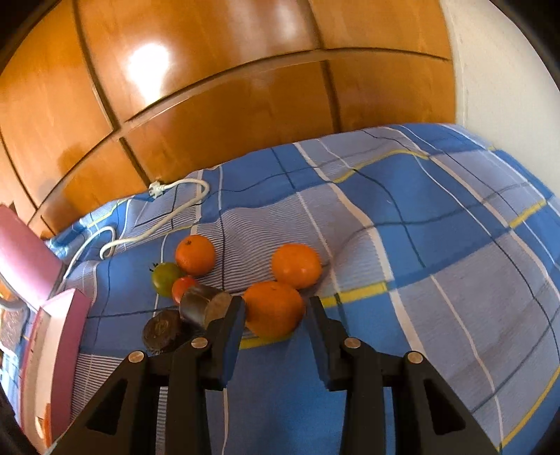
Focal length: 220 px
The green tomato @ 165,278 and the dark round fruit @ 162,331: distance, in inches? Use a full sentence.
Measured in 3D, the distance from the green tomato @ 165,278 to the dark round fruit @ 162,331 is 2.0 in.
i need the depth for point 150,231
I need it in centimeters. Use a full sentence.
Looking through the camera, point 150,231 is about 24.7 cm away.
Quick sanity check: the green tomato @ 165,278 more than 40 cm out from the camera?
No
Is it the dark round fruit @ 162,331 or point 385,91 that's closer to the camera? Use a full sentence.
Of the dark round fruit @ 162,331 and point 385,91, the shallower in depth is the dark round fruit @ 162,331.
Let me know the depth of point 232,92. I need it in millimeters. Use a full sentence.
The estimated depth of point 232,92 from the camera is 298 mm.
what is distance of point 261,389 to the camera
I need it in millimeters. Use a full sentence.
The camera is separated from point 261,389 by 114 mm.
